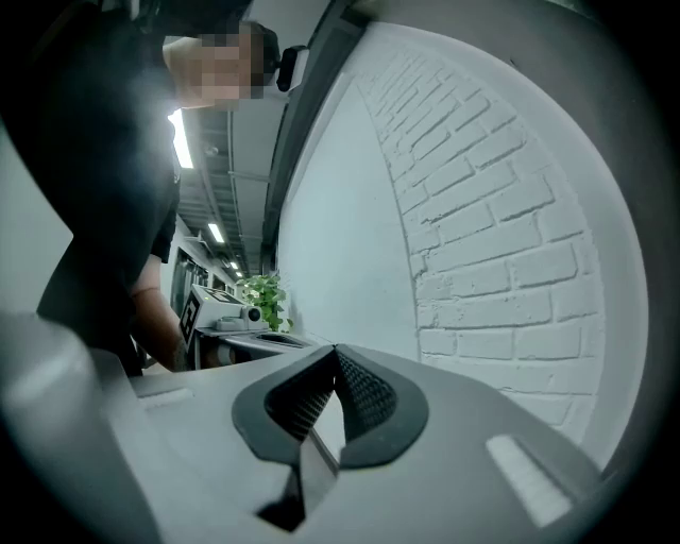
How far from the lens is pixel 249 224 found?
3.524m

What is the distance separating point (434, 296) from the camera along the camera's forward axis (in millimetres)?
356

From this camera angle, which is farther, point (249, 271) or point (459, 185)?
point (249, 271)

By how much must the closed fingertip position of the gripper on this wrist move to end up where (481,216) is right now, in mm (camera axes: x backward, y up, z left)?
(-150, 163, -297)

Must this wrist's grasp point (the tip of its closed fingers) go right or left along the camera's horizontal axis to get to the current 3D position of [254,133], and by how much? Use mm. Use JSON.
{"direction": "left", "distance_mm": 1039}

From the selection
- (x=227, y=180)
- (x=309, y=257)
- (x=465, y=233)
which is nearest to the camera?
(x=465, y=233)

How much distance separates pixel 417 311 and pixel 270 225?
430.4 centimetres

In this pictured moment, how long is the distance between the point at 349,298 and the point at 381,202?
0.423 metres

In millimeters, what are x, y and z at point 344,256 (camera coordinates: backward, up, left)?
(-764, 63, -21)

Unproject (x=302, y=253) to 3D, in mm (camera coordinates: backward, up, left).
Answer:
(-1488, 155, 361)

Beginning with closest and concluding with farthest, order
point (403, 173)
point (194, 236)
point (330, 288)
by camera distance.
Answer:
1. point (403, 173)
2. point (330, 288)
3. point (194, 236)

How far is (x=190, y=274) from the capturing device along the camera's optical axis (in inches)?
180.24

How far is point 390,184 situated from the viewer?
49.5 centimetres

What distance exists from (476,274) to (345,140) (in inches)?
38.14

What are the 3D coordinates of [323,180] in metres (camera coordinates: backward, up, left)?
(-1.089, 0.663, 0.124)

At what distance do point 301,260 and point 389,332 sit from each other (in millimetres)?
1204

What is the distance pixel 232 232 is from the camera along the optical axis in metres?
4.372

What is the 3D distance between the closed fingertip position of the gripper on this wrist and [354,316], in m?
0.586

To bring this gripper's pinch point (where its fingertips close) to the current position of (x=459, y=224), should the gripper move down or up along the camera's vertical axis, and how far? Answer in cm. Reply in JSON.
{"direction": "up", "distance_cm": 15.3}

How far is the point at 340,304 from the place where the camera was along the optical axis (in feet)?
2.561

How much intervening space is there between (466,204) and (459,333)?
283 millimetres

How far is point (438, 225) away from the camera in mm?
349

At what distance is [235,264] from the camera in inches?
233.51

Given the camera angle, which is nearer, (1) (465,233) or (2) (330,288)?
(1) (465,233)

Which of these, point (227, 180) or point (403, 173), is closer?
point (403, 173)

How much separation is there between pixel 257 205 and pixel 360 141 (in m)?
2.909

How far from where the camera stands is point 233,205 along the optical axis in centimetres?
327.2
